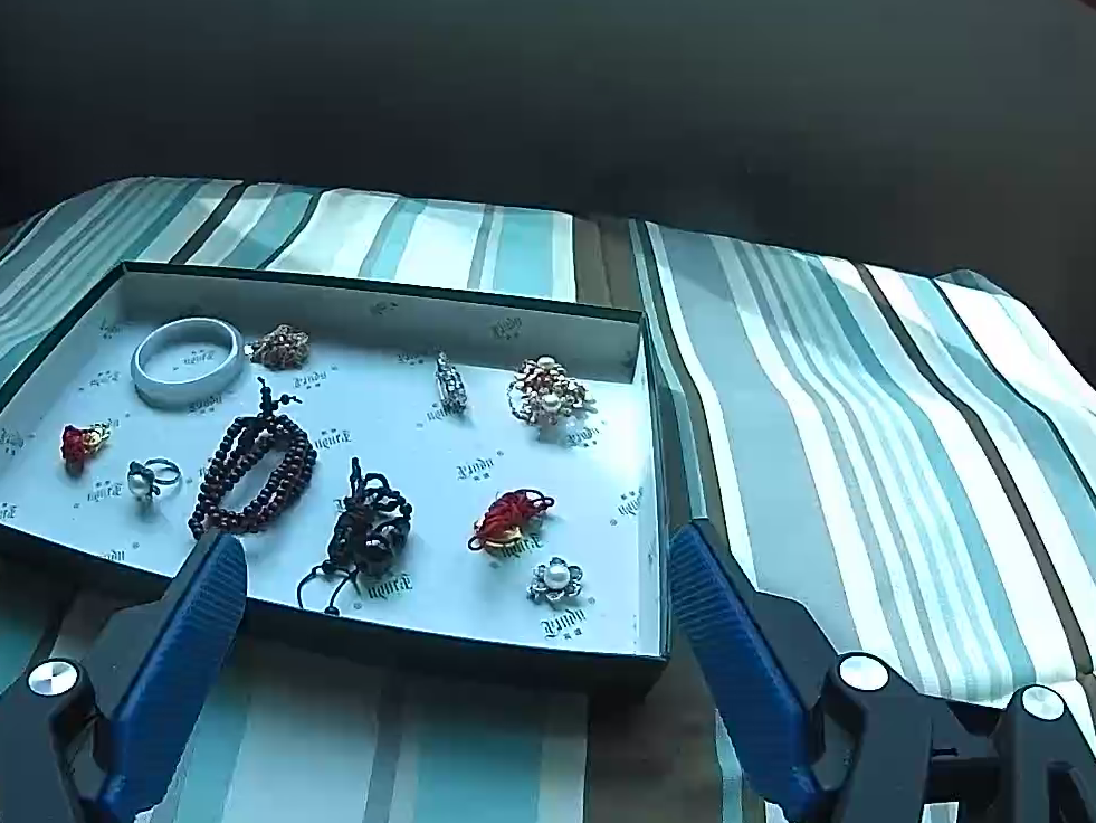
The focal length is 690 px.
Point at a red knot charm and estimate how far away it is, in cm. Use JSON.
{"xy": [510, 518], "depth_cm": 28.8}
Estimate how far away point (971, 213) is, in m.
0.741
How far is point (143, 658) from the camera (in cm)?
7.9
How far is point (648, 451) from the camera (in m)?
0.314
